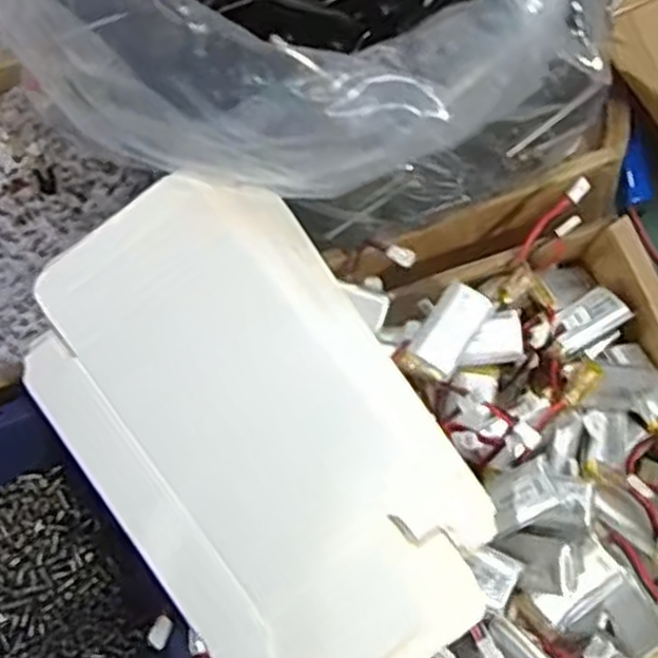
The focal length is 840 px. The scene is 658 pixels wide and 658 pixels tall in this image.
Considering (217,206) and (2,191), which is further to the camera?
(2,191)

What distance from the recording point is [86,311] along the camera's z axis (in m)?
0.295

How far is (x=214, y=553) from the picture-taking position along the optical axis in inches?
10.62

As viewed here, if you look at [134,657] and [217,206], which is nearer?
[217,206]

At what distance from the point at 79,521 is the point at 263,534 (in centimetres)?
12.6

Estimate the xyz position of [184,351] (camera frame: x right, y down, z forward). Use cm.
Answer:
(-5.0, 0.8, 29.1)

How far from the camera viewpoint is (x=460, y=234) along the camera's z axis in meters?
0.363

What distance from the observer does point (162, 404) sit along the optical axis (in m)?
0.288

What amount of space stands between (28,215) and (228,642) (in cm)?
23.3

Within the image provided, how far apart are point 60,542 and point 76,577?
0.017 m

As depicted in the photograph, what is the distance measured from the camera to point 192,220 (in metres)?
0.299

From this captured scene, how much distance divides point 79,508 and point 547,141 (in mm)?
249

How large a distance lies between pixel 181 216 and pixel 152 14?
6.7 cm

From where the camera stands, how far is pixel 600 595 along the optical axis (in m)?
0.299

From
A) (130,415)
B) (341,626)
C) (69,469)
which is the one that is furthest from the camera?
(69,469)

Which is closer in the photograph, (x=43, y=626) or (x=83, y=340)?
(x=83, y=340)

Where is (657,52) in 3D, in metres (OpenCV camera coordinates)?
(0.167, -0.141, 0.418)

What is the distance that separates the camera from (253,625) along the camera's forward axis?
263 millimetres

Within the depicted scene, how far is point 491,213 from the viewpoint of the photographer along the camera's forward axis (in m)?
0.360

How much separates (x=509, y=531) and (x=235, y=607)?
10.7 centimetres

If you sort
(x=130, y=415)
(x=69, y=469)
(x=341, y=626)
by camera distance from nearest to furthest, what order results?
1. (x=341, y=626)
2. (x=130, y=415)
3. (x=69, y=469)

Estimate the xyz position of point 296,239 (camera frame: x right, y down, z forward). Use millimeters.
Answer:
(-12, -33, 315)

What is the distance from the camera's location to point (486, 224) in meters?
0.364
